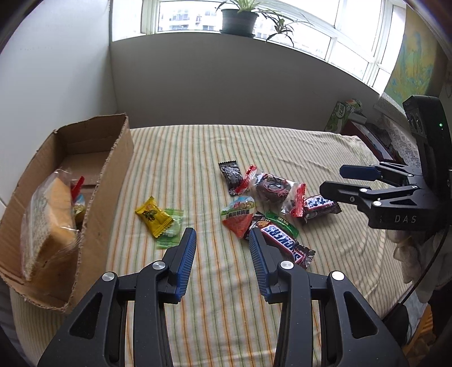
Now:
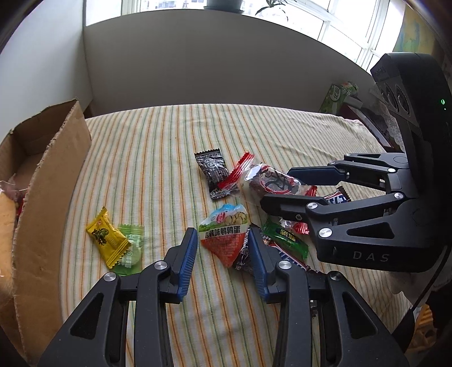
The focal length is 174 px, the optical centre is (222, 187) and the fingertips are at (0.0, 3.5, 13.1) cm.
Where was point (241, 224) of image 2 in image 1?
[250, 208]
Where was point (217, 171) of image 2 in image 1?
[234, 176]
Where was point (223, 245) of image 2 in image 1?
[237, 222]
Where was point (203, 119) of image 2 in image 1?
[223, 137]
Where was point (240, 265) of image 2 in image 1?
[249, 236]
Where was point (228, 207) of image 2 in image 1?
[241, 199]
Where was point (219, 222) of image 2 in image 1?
[236, 208]
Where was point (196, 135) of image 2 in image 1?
[218, 150]
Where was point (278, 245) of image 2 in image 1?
[276, 225]
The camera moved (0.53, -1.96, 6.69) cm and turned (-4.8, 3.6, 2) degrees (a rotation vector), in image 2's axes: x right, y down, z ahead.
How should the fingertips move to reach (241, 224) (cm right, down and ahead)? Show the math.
Match in image 1: (250, 208)
Lens distortion: small
Without the rotation = (250, 208) rotated by (4.8, -3.6, -2) degrees = (239, 192)
Shift in y = 192 - 224 = -32 px
Pixels from centre = 192 - 187 = 5 px
Depth = (focal length * move down - pixels from centre * move ahead) / shift = (174 * (-1.96) - 5 * 6.69) / (-32) = (-341.04 - 33.45) / (-32) = -374.49 / (-32) = 11.7 cm
Right of the camera = (x - centre x) * depth / focal length = (241 - 222) * 11.7 / 174 = 1.3 cm
Down from the camera = (y - centre y) * depth / focal length = (224 - 187) * 11.7 / 174 = 2.5 cm
Offset = (right, down, depth) - fingertips = (1.3, 2.5, 11.7) - (0.0, 3.5, 13.1) = (1.3, -1.0, -1.4) cm
Between the fingers? maybe
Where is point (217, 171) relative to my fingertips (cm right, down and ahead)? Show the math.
Match in image 1: (234, 176)
Lens distortion: too large to triangulate
Estimated depth ≈ 16.1 cm
Right of the camera = (x - centre x) * depth / focal length = (217 - 222) * 16.1 / 174 = -0.5 cm
Down from the camera = (y - centre y) * depth / focal length = (171 - 187) * 16.1 / 174 = -1.5 cm
Offset = (right, down, depth) - fingertips = (-0.5, -1.5, 16.1) - (0.0, 3.5, 13.1) = (-0.5, -5.0, 3.0) cm
Between the fingers? no
